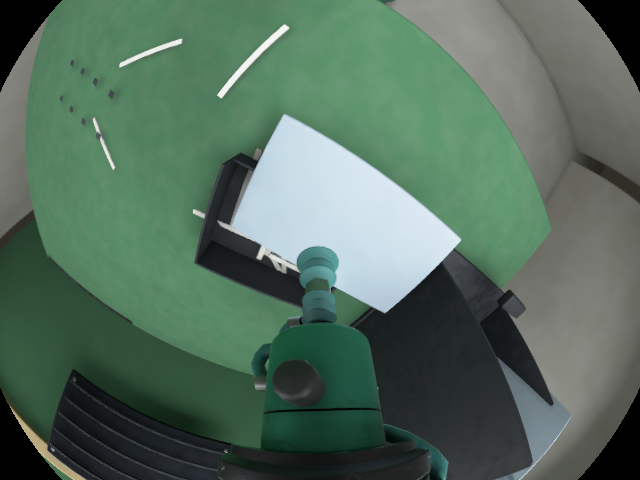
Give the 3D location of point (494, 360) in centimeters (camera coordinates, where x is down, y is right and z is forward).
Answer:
(19.7, 28.5, 22.3)

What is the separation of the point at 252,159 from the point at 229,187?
76 mm

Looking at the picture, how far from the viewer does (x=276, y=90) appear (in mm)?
288

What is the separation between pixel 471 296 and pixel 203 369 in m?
1.498

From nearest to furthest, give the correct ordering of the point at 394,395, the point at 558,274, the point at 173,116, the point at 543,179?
the point at 173,116
the point at 394,395
the point at 558,274
the point at 543,179

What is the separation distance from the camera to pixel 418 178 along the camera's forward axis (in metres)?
0.380

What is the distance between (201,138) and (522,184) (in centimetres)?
77.0

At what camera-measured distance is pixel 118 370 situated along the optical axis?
0.670 metres

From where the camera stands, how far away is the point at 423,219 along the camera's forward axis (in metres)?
0.313

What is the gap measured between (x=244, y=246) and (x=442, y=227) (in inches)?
15.78

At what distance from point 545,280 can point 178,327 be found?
2496mm

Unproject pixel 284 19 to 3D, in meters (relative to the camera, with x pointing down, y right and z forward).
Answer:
(-0.365, -0.059, 0.212)

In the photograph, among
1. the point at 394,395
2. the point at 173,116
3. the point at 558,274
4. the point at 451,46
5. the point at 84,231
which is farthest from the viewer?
the point at 558,274

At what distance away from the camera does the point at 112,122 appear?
0.263 metres

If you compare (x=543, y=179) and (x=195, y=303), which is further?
(x=543, y=179)

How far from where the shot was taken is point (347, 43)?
0.242 meters

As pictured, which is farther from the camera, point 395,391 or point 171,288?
point 171,288

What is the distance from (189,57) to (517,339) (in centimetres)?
124.6

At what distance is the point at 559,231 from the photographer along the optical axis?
1001mm

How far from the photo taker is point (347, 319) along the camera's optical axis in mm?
622

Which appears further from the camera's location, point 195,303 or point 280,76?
point 195,303

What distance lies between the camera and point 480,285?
1.792 ft

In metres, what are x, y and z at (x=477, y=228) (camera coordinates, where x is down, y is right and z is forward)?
(-0.030, 0.411, 0.448)
